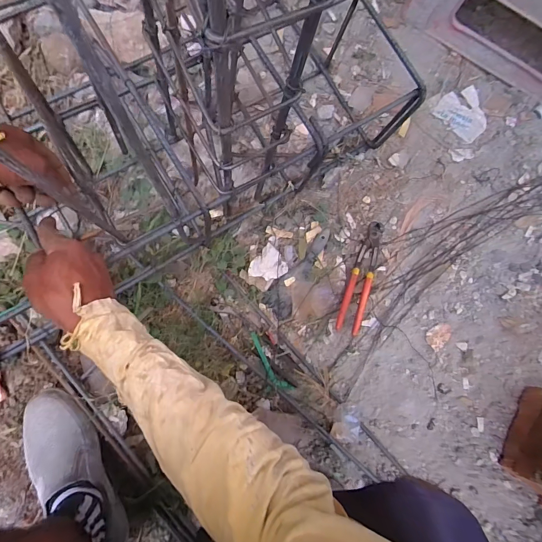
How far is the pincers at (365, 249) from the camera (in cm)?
66.0
